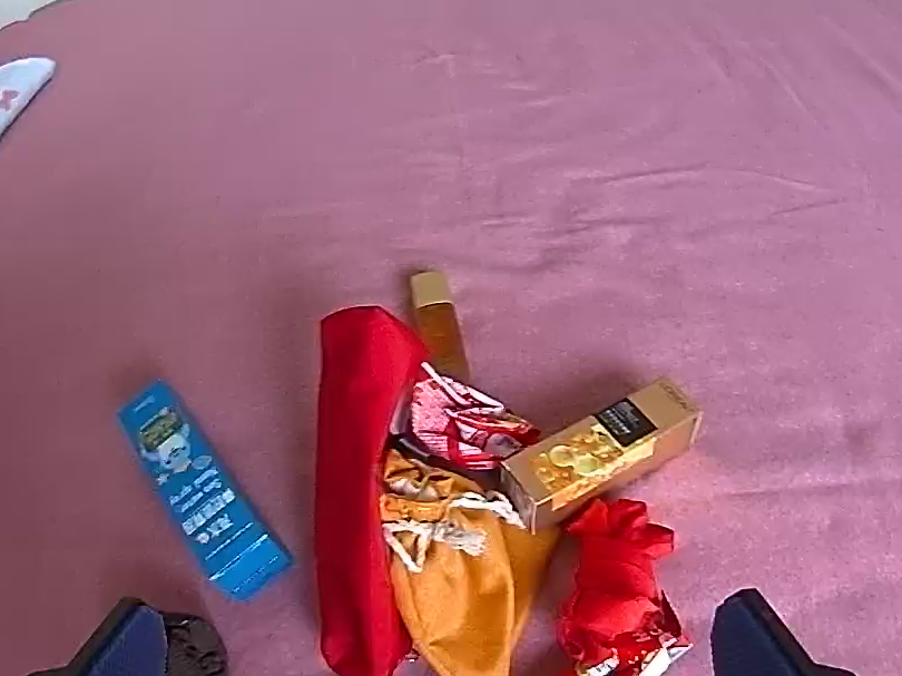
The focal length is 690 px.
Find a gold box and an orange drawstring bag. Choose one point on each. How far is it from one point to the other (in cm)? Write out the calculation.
Gold box: at (601, 459), depth ≈ 37.5 cm
Orange drawstring bag: at (473, 609), depth ≈ 35.4 cm
Offset in the image plane ≈ 10.7 cm
Depth offset = 37.5 - 35.4 = 2.1 cm
Distance = √(offset in the image plane² + depth offset²) = √(10.7² + 2.1²) = 10.9 cm
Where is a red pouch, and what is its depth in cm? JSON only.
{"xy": [356, 476], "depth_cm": 32.6}
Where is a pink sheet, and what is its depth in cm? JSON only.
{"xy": [774, 164], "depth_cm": 55.5}
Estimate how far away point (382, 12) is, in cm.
86.7
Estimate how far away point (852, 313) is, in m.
0.448
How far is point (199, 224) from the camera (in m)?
0.637
